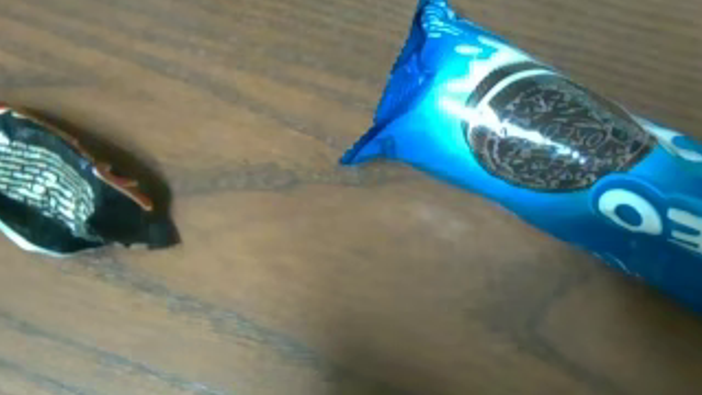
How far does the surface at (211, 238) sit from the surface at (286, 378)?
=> Around 4.8 centimetres
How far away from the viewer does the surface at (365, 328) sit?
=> Around 20.2 centimetres
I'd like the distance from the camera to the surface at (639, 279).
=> Around 20.5 centimetres
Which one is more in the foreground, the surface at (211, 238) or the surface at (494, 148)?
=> The surface at (494, 148)
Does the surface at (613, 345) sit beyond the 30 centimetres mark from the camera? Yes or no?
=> No
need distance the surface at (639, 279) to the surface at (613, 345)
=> Around 2.2 centimetres
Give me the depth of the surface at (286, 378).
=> Around 19.8 centimetres
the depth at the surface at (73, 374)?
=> Around 20.0 centimetres
